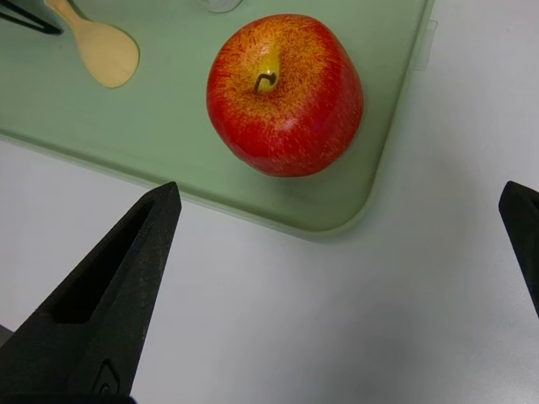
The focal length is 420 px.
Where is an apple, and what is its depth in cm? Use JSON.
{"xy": [284, 94], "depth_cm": 18.9}
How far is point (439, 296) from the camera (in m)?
0.22
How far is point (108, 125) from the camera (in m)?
0.31
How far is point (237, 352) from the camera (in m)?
0.26
